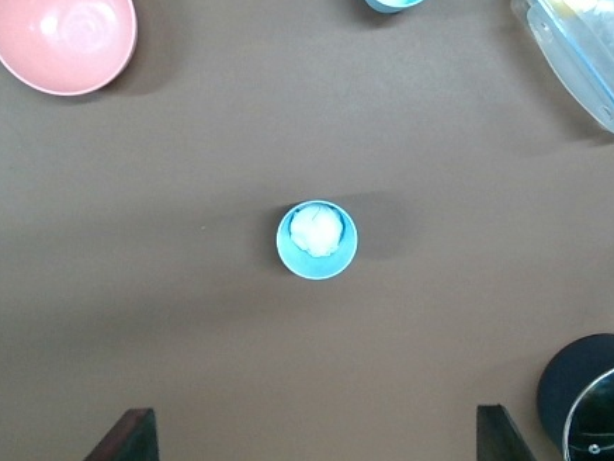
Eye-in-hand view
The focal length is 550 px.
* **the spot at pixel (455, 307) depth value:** 61.6cm.
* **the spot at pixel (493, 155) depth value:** 58.0cm.
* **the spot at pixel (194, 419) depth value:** 65.2cm.
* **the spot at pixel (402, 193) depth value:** 59.2cm.
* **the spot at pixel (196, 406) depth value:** 64.9cm.
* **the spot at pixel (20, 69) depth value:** 53.8cm.
